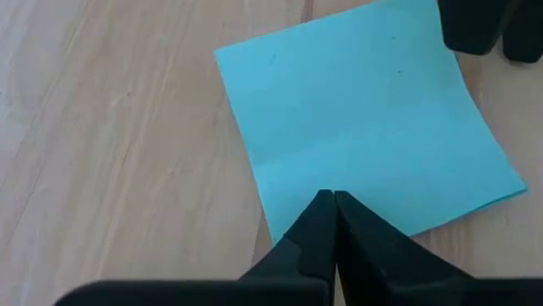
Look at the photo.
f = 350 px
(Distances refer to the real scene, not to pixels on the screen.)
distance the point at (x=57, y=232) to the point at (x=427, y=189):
11 centimeters
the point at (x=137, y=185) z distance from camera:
11 centimeters
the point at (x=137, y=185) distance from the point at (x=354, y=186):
6 centimeters
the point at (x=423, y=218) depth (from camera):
9 centimeters
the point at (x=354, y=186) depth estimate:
10 centimeters
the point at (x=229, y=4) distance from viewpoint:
12 centimeters
